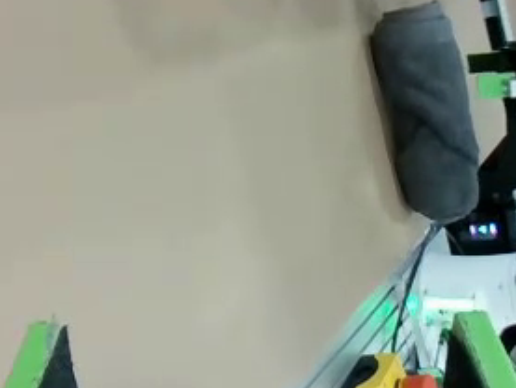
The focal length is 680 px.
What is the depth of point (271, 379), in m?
0.42
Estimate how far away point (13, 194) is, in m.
0.28
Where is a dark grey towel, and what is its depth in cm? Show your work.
Location: (423, 109)
Edges: (405, 8), (450, 222)
Size in pixels = √((450 − 405)² + (222 − 8)²) = 219 px
Actual size ≈ 20.9 cm
Distance from the camera = focal length × actual size / size in pixels = 680 × 20.9 / 219 = 64.9 cm
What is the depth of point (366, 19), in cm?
63.9
